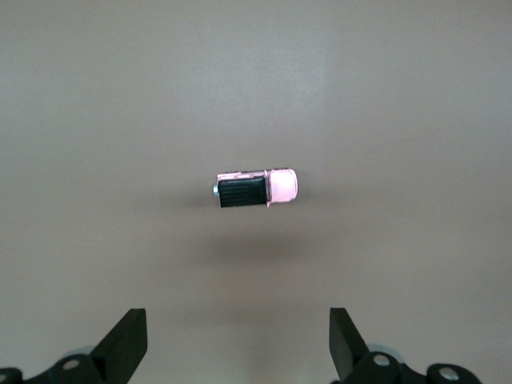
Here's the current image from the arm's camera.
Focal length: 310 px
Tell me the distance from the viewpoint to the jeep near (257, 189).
The jeep near (257, 189) sits about 465 mm away.

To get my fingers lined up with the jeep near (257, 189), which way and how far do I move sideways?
8 mm right or so.

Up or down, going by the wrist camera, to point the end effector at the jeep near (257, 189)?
Move up in the image.

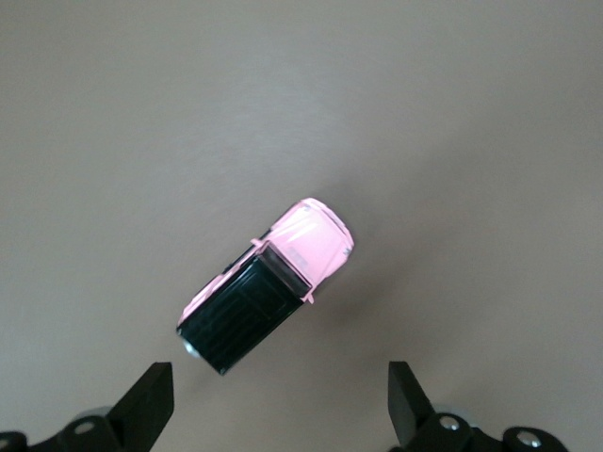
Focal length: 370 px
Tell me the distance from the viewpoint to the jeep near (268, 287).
The jeep near (268, 287) sits about 223 mm away.

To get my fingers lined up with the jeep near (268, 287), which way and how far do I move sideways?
11 mm left or so.

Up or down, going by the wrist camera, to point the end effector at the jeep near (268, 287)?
Move up in the image.

